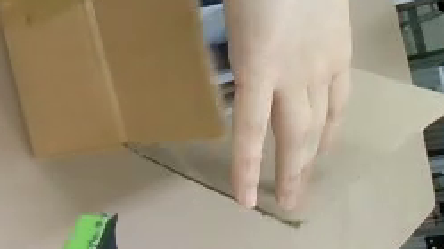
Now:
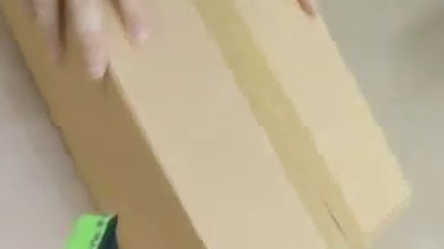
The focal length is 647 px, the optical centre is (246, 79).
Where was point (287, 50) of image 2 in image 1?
hidden
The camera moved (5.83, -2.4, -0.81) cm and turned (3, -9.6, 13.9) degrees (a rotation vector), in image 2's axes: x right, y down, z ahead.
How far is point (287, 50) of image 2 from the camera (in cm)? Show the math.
Same point in image 1: hidden, so can't triangulate
Depth ≈ 56.7 cm
